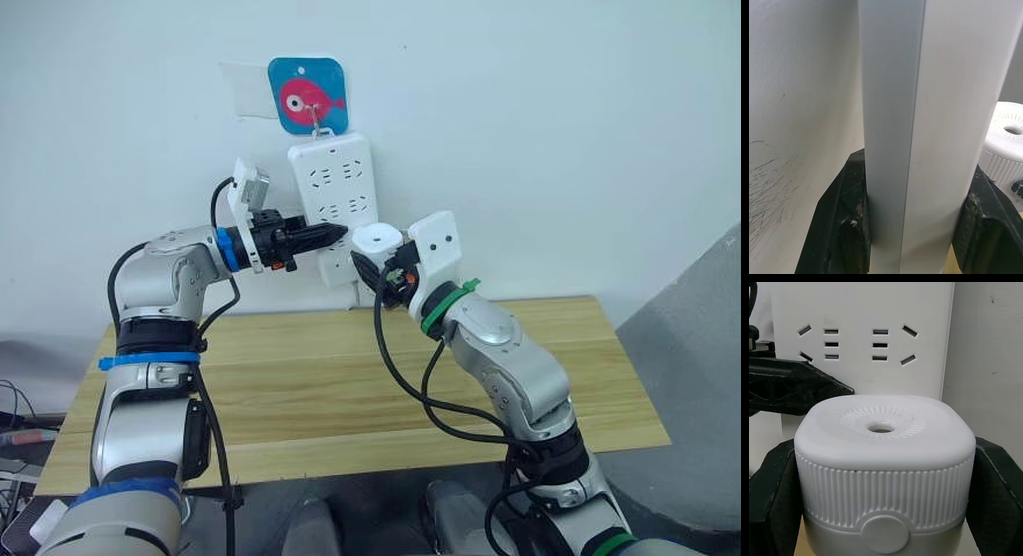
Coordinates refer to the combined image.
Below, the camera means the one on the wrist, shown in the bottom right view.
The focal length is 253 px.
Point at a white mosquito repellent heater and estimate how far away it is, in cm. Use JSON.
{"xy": [883, 455], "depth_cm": 6.4}
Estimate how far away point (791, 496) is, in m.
0.073
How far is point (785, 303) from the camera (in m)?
0.115
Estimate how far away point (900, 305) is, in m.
0.106
